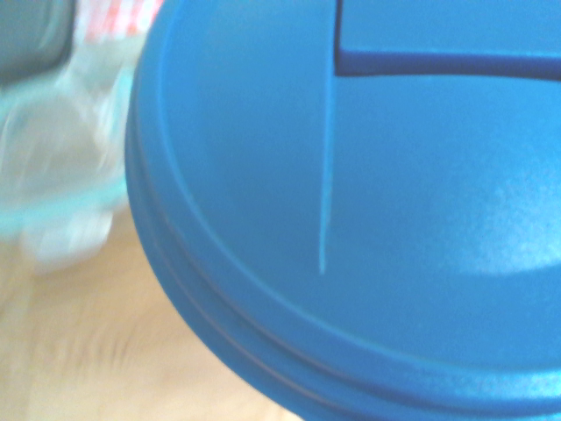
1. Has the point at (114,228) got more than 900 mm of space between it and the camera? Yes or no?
no
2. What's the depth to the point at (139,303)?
I'd say 37.7 cm.
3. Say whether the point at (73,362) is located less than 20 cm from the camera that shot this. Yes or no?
no
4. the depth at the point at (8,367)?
I'd say 35.7 cm.
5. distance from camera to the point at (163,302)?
Roughly 37.7 cm.
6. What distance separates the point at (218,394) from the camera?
Roughly 34.0 cm from the viewpoint.
